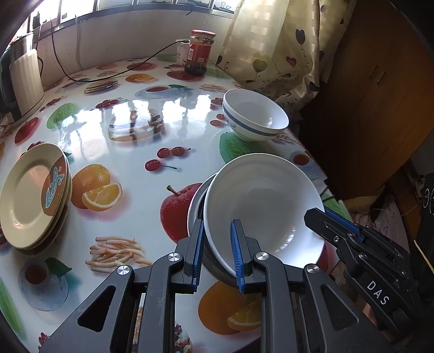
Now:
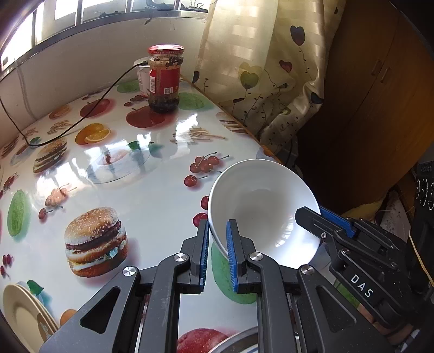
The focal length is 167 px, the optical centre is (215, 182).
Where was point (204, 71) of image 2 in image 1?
[226, 56]
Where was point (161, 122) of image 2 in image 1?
[193, 79]
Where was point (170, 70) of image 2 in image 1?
[204, 46]
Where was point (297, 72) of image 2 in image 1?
[300, 66]
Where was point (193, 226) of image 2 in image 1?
[210, 124]
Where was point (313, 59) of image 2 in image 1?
[310, 54]
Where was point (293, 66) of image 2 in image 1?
[297, 61]
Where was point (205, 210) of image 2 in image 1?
[219, 120]
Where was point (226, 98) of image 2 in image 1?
[241, 78]
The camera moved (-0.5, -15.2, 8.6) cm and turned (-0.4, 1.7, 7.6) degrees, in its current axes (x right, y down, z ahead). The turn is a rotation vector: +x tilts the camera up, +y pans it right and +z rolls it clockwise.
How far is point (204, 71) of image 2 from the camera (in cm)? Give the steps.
Same point in image 1: (226, 56)
Lens distortion: too large to triangulate
Depth by eye: about 39.8 cm
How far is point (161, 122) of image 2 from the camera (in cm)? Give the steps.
Same point in image 1: (193, 79)
Lens distortion: too large to triangulate
Depth by eye: about 29.1 cm
